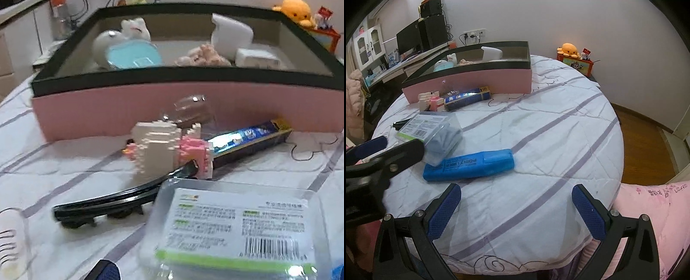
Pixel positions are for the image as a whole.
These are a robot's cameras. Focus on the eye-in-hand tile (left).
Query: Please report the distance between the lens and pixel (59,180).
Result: It's roughly 19.0 centimetres from the lens.
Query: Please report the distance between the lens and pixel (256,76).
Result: It's roughly 19.5 centimetres from the lens.
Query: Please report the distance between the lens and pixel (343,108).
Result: It's roughly 20.8 centimetres from the lens.
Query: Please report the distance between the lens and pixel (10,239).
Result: It's roughly 15.1 centimetres from the lens.
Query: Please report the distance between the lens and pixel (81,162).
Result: It's roughly 20.3 centimetres from the lens.
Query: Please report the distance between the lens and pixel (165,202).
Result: It's roughly 13.6 centimetres from the lens.
